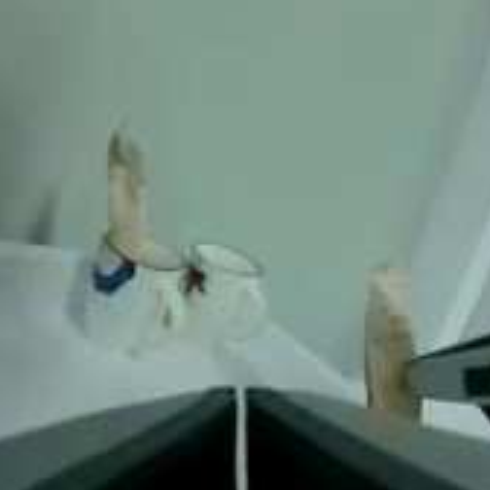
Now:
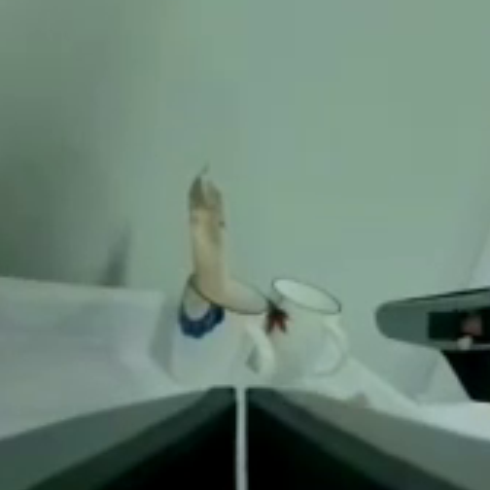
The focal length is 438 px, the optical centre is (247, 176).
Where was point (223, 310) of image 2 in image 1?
[135, 266]
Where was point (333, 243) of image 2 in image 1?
[268, 217]
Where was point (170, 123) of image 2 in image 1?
[101, 85]
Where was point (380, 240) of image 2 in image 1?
[316, 217]
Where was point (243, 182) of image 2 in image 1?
[175, 149]
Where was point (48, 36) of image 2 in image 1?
out of view
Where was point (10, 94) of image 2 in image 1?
out of view
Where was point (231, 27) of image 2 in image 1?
out of view
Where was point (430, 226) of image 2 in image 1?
[367, 206]
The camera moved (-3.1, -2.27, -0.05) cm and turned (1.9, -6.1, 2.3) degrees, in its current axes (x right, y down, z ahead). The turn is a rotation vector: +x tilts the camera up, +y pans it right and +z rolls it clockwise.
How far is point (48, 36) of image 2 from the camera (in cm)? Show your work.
Same point in image 1: out of view, so can't triangulate
Depth: about 43.1 cm
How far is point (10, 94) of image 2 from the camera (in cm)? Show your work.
Same point in image 1: out of view, so can't triangulate
Depth: about 42.3 cm
